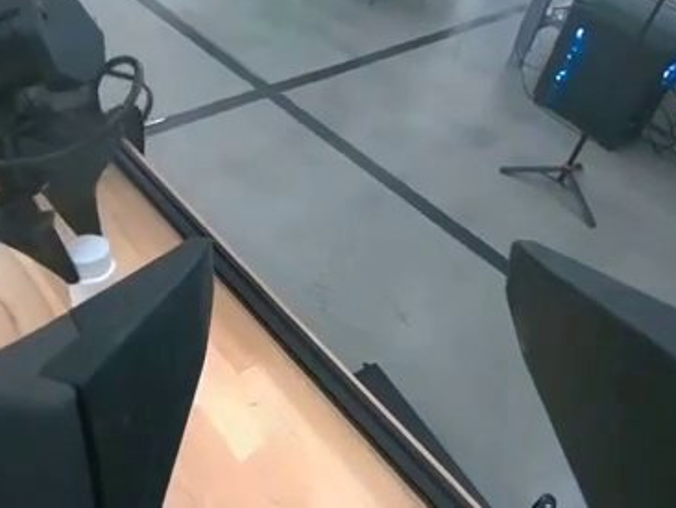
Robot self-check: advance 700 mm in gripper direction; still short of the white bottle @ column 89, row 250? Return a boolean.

false

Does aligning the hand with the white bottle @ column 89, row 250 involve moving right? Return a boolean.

false

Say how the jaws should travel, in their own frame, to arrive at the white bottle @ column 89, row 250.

left 182 mm; down 175 mm; forward 341 mm

